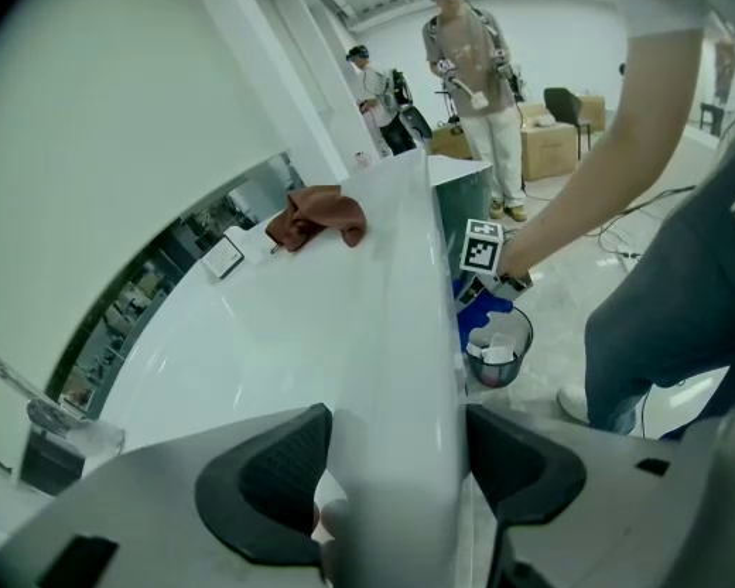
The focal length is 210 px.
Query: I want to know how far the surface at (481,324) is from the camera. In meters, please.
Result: About 0.445 m.
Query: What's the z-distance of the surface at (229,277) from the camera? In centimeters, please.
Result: I'd estimate 39.1 cm.
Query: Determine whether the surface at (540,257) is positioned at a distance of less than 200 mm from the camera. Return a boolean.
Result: false
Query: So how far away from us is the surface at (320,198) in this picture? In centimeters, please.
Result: Maybe 25.7 cm.
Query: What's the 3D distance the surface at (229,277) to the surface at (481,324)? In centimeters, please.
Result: roughly 54.5 cm
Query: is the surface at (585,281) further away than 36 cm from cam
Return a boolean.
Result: true
